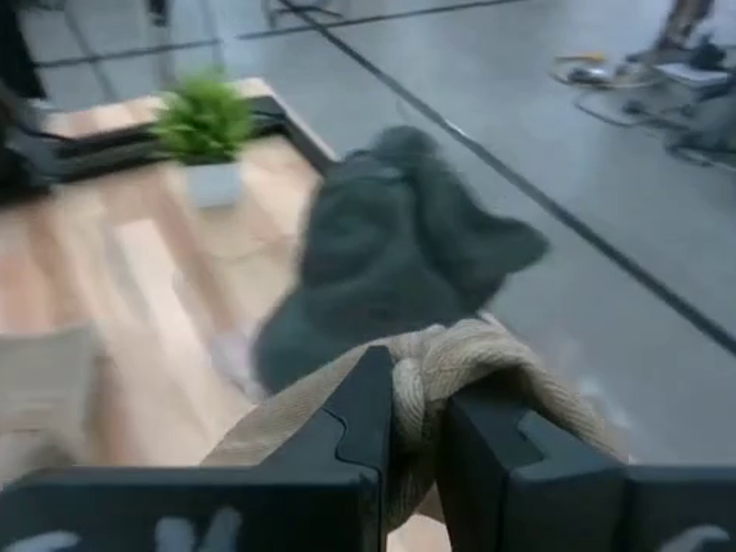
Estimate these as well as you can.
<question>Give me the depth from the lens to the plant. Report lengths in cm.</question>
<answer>Its depth is about 52.8 cm.</answer>
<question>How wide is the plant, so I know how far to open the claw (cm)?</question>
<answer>The plant: about 8.9 cm.</answer>
